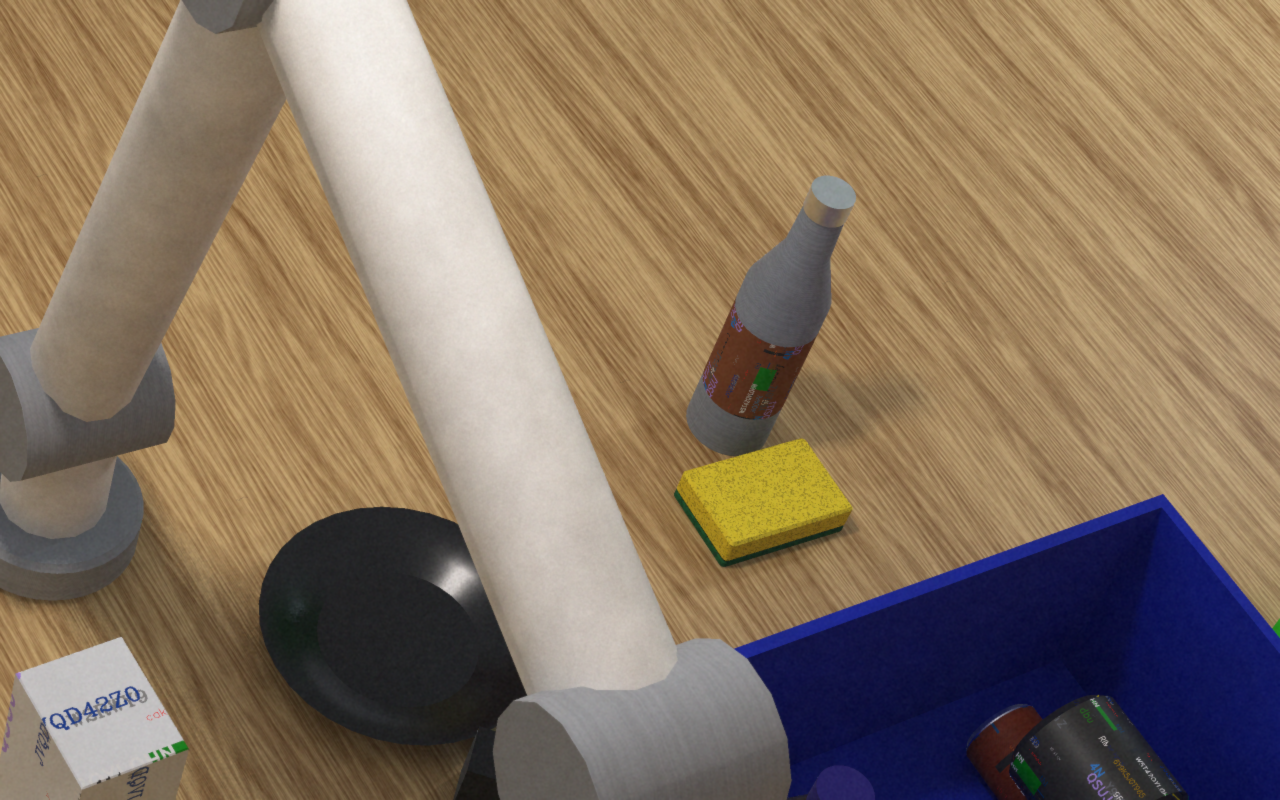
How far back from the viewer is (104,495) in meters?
1.602

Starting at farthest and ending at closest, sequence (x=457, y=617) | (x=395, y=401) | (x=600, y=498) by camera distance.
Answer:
(x=395, y=401) → (x=457, y=617) → (x=600, y=498)

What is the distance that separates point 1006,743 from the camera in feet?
5.515

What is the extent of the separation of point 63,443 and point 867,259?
72.4cm

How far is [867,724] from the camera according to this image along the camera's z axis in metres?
1.699

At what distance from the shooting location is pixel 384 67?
113.2cm

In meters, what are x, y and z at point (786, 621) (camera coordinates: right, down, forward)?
(0.097, 0.147, 1.763)

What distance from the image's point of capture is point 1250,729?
65.60 inches

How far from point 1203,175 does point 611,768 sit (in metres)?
1.294

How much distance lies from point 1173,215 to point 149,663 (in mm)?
965

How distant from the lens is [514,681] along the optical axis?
1.648 metres

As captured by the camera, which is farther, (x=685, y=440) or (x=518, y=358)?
(x=685, y=440)

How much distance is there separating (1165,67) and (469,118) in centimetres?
65.1

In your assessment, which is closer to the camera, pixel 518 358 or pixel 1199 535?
pixel 518 358

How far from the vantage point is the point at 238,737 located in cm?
158.6

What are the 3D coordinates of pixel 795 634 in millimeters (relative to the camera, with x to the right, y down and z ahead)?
(89, 135, 1532)

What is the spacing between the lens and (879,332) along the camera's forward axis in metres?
1.971
